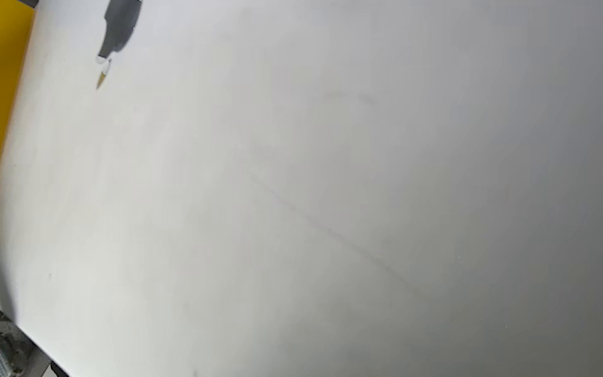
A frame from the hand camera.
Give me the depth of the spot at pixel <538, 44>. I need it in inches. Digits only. 2
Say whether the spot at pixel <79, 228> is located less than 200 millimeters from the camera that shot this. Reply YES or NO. YES.
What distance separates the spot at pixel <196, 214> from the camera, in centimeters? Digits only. 8
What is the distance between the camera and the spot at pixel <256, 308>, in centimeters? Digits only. 7
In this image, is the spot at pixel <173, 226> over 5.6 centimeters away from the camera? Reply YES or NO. YES.
